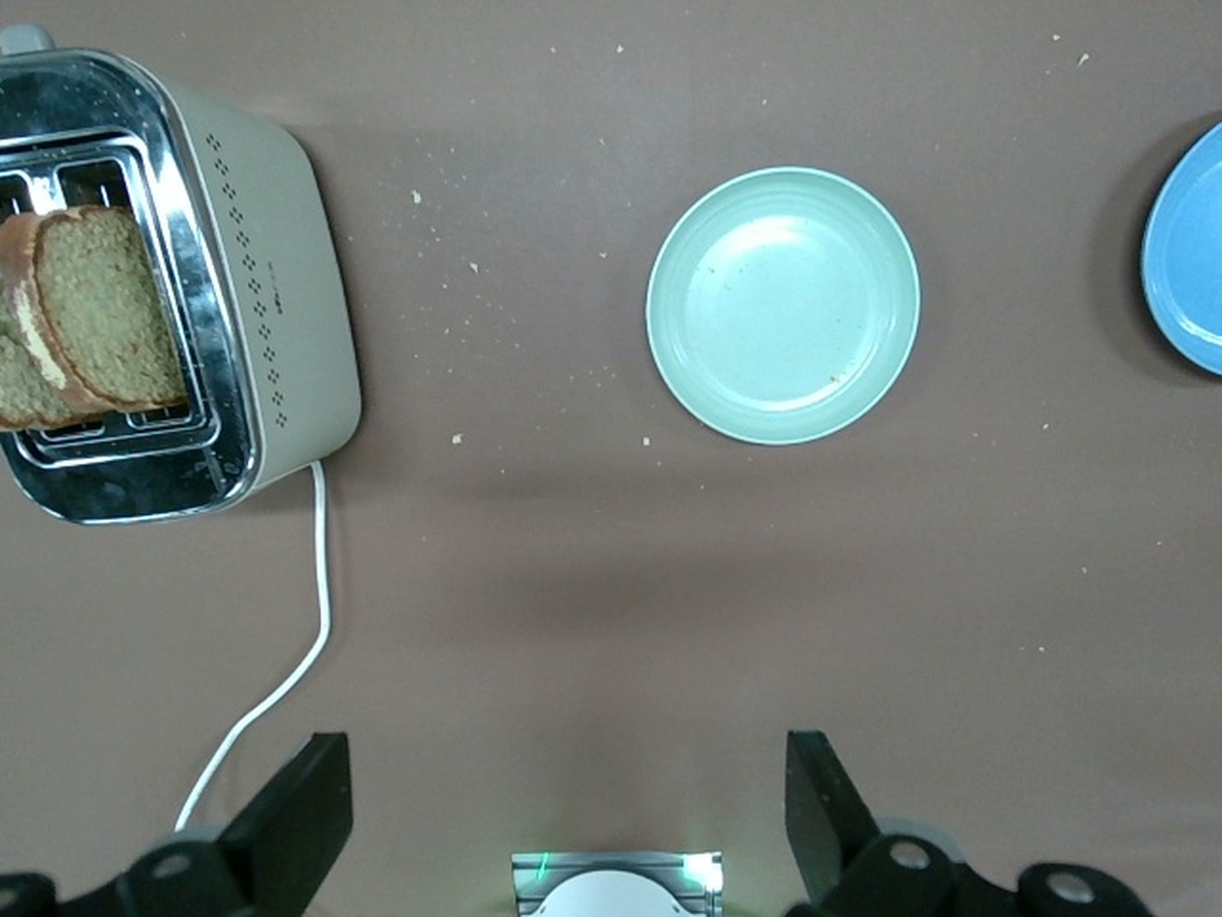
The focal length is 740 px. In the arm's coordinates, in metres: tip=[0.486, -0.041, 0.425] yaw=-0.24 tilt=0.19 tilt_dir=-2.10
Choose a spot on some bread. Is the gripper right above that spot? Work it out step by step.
Bread: at (88, 316)
Where the gripper would land: (632, 400)
Gap right in the image ≈ -0.269 m
Gap up in the image ≈ 0.085 m
Image right, in the arm's axes = (cos(yaw), sin(yaw)) = (cos(-0.24), sin(-0.24)) = (0.971, -0.238)
Image up, in the arm's axes = (-sin(yaw), cos(yaw)) = (0.238, 0.971)
Move = gap right · image right + gap up · image up = -0.269 · (0.971, -0.238) + 0.085 · (0.238, 0.971) = (-0.241, 0.147) m
Target = tip + move = (0.486, -0.041) + (-0.241, 0.147) = (0.245, 0.106) m
Length of the move = √((-0.241)² + 0.147²) = 0.282 m
Lined up (within 0.02 m)? 0.282 ≥ 0.02, so no
